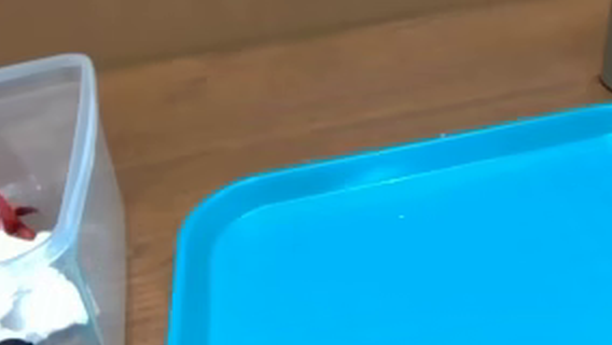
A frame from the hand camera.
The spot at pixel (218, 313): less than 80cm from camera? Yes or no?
yes
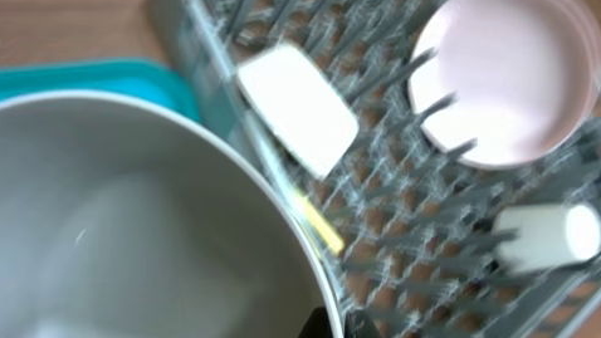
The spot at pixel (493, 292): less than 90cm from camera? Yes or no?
yes
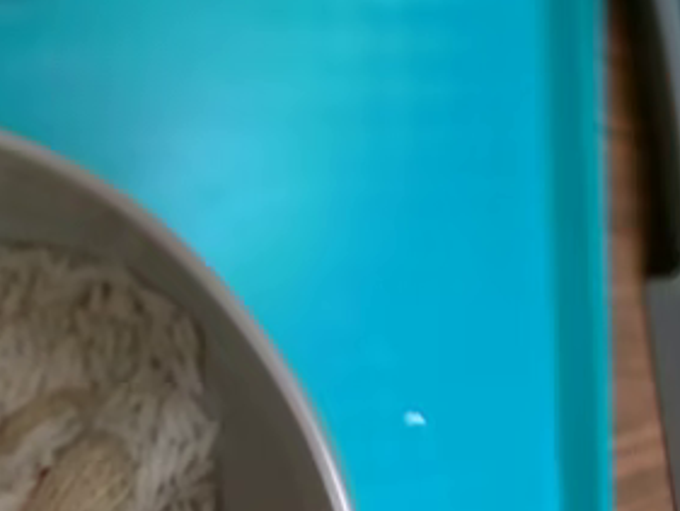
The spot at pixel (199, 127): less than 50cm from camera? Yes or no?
yes
